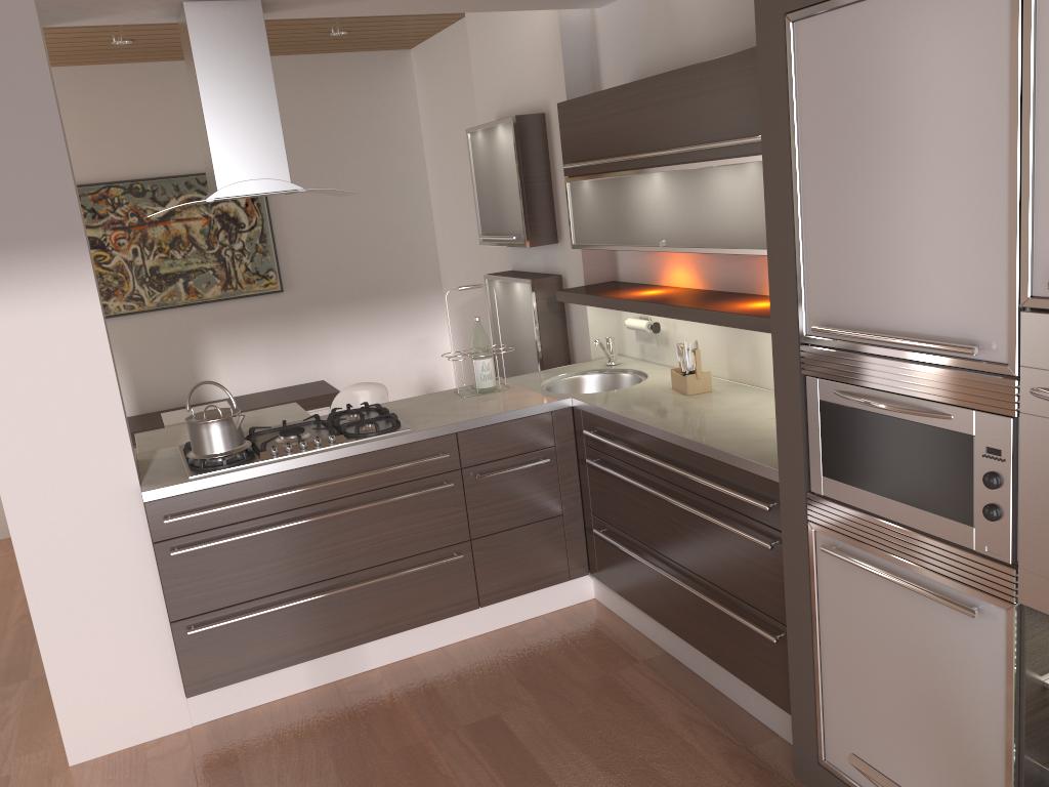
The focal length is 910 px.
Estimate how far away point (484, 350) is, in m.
3.760
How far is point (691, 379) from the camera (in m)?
3.413
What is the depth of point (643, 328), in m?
3.926
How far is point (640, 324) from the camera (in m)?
3.916
